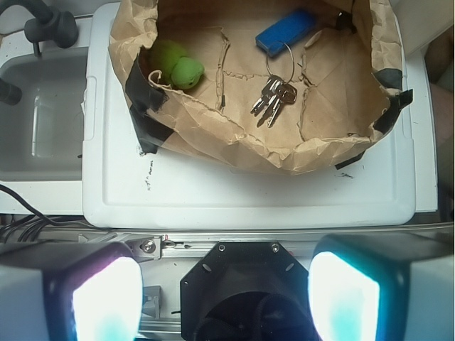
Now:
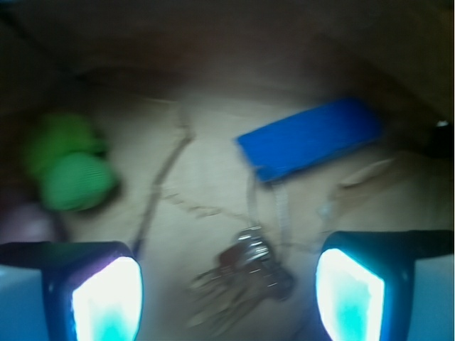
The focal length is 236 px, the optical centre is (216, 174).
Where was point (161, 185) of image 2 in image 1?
[223, 69]
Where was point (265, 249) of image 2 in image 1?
[280, 81]
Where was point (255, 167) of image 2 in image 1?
[269, 46]
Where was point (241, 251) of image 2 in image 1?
[270, 86]
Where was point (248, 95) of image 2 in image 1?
[252, 18]
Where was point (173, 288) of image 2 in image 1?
[244, 113]
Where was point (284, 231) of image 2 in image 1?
[285, 76]
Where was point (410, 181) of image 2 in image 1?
[332, 42]
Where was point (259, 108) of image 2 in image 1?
[259, 23]
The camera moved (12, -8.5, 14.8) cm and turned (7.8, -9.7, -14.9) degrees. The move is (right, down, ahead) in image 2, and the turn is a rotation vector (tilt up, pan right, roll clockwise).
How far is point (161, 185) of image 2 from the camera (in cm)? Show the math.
Same point in image 1: (223, 69)
Lens distortion: small
Corrected for the turn = (223, 69) rotated by (-7.8, 9.7, 14.9) degrees = (284, 113)
Parallax in x = 284 - 161 = 123 px
Pixels from centre = 284 - 216 = 68 px
Depth = (focal length · move right - pixels from centre · move ahead) / parallax = (236 · 12 - 68 · 14.8) / 123 = (2832 - 1006.4) / 123 = 1825.6 / 123 = 14.8 cm
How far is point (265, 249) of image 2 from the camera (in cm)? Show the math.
Same point in image 1: (280, 81)
Lens distortion: small
Corrected for the turn = (280, 81) rotated by (-7.8, 9.7, 14.9) degrees = (340, 136)
Parallax in y = 136 - 249 = -113 px
Pixels from centre = 136 - 174 = -38 px
Depth = (focal length · move down - pixels from centre · move ahead) / parallax = (236 · (-8.5) - (-38) · 14.8) / (-113) = (-2006 - (-562.4)) / (-113) = -1443.6 / (-113) = 12.8 cm
